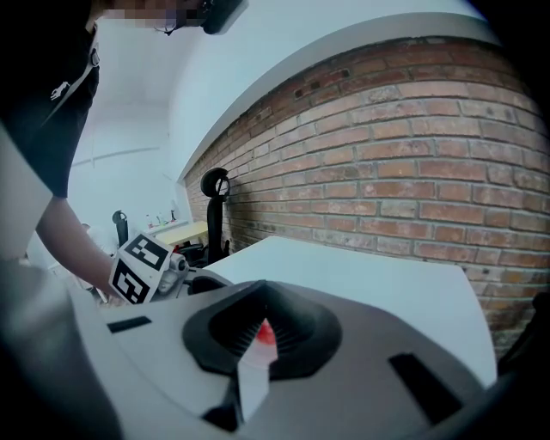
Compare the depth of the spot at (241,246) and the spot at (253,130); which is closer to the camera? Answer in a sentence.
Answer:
It's the spot at (253,130).
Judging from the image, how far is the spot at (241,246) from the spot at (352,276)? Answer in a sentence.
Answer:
I'd say 80.8 centimetres.
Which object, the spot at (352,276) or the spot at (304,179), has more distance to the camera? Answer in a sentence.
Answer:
The spot at (304,179) is further away.
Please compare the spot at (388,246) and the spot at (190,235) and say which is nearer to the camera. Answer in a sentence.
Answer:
The spot at (388,246) sits closer.
